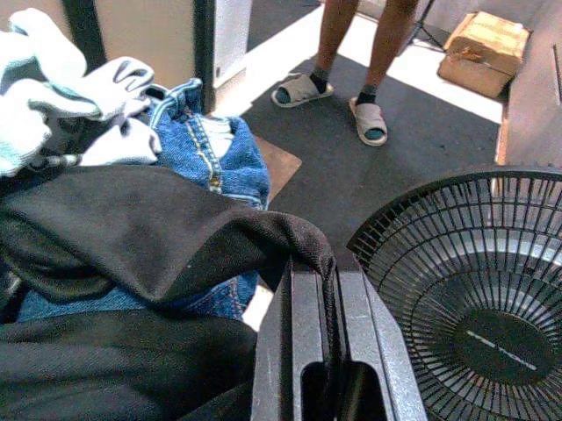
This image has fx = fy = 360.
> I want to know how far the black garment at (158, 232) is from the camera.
12.8cm
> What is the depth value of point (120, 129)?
18.4cm
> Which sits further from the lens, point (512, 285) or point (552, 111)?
Point (552, 111)
